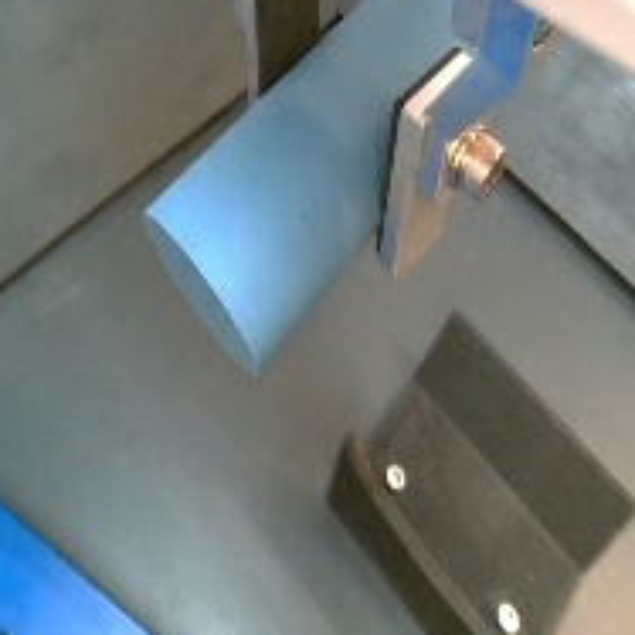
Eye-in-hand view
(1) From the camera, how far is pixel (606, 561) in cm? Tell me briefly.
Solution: 30.1cm or so.
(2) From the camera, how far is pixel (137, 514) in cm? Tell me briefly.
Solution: 28.8cm or so.
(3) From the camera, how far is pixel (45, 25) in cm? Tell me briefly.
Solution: 31.5cm or so.
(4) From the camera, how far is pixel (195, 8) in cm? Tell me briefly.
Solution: 36.6cm or so.
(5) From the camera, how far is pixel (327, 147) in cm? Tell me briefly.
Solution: 13.1cm or so.
